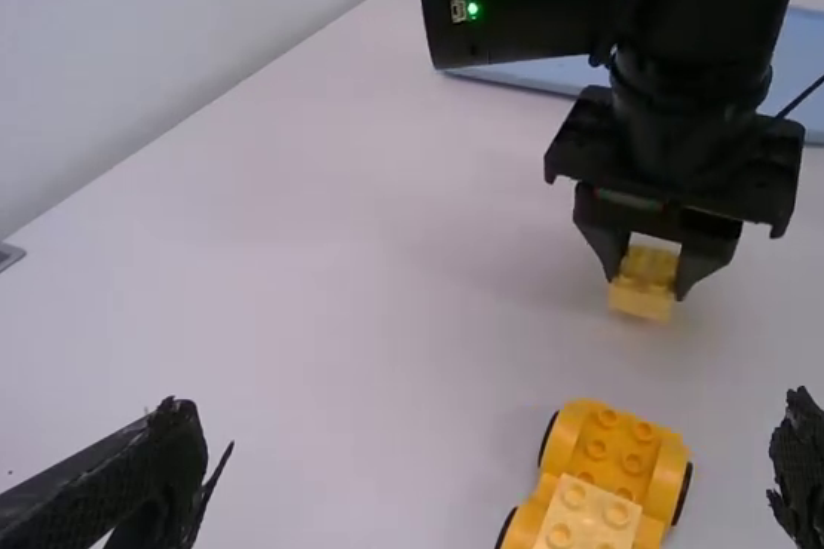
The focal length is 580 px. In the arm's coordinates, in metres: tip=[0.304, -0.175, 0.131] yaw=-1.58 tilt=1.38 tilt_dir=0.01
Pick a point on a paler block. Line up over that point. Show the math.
Paler block: at (585, 528)
Going straight down, the gripper lands: below the image
Offset right in the image ~ 0.025 m
Offset up in the image ~ 0.043 m
Image right, in the arm's axes = (cos(yaw), sin(yaw)) = (cos(-1.58), sin(-1.58)) = (-0.009, -1.000)
Image up, in the arm's axes = (-sin(yaw), cos(yaw)) = (1.000, -0.009)
Move = offset right * image right + offset up * image up = 0.025 * (-0.009, -1.000) + 0.043 * (1.000, -0.009) = (0.043, -0.025) m
Goal = tip + move = (0.304, -0.175) + (0.043, -0.025) = (0.347, -0.200) m
Distance to move = sqrt(0.043**2 + (-0.025)**2) = 0.050 m
Lined up before moving (within 0.02 m)? 0.050 >= 0.02, so no
